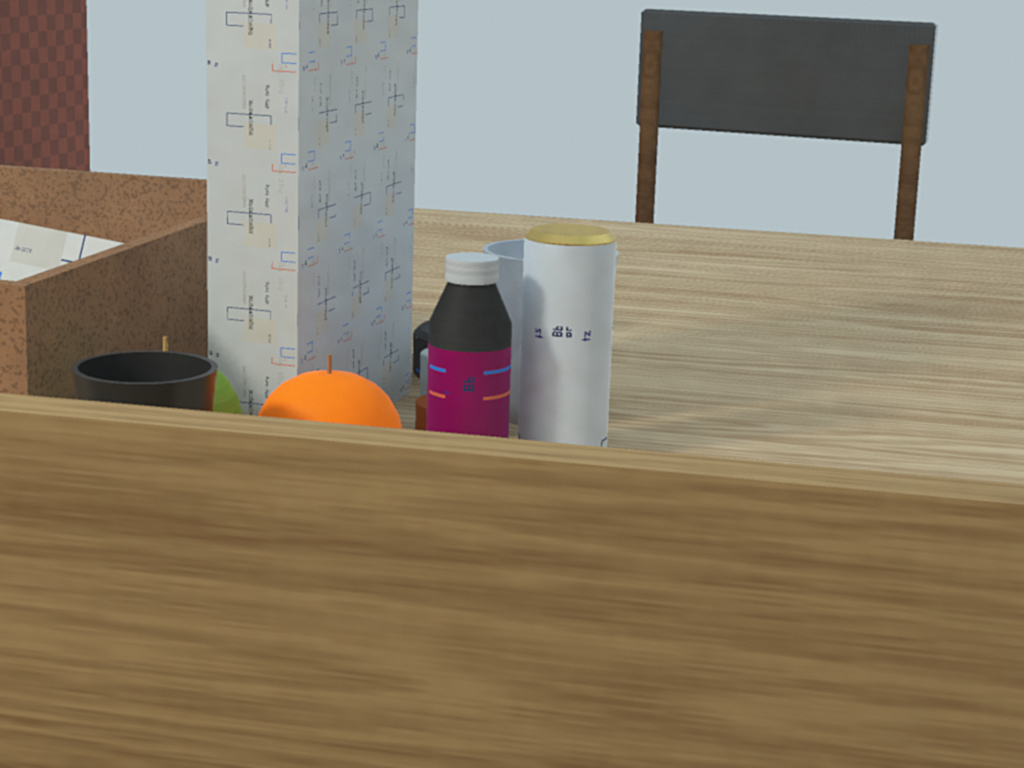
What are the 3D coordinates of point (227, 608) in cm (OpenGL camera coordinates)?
(-8.8, -6.9, -57.9)

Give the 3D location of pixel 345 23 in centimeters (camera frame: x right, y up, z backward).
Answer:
(-9.5, 20.6, -107.2)

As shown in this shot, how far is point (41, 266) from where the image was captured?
1.173 metres

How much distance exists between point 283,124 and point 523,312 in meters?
0.177

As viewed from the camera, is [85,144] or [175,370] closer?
[175,370]

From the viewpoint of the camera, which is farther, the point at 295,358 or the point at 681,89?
the point at 681,89

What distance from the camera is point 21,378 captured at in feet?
3.136

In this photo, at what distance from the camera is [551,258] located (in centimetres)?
106.3

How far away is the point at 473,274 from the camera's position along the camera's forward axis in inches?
41.01

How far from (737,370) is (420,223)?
66.6cm

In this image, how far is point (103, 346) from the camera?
1036mm

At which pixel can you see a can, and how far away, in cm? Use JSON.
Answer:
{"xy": [566, 334], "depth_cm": 107.1}

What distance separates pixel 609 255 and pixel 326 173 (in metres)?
0.168

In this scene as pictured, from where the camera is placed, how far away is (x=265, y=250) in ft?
3.427

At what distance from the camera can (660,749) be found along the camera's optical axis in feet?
1.835

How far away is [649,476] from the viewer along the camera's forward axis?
541mm

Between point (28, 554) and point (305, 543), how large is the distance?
0.302 feet

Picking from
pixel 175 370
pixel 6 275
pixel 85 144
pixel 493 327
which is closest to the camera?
pixel 175 370
